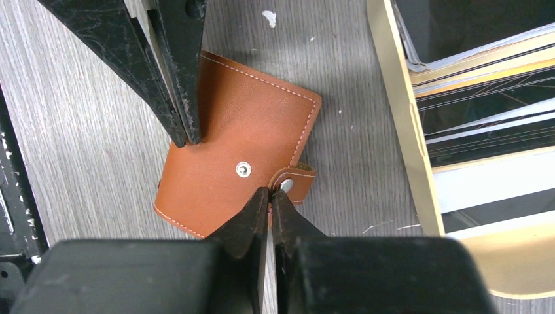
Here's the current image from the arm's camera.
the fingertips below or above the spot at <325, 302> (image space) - Above
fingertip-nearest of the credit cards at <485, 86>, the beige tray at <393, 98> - The beige tray
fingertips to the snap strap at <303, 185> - 2.2 cm
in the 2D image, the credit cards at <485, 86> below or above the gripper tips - Above
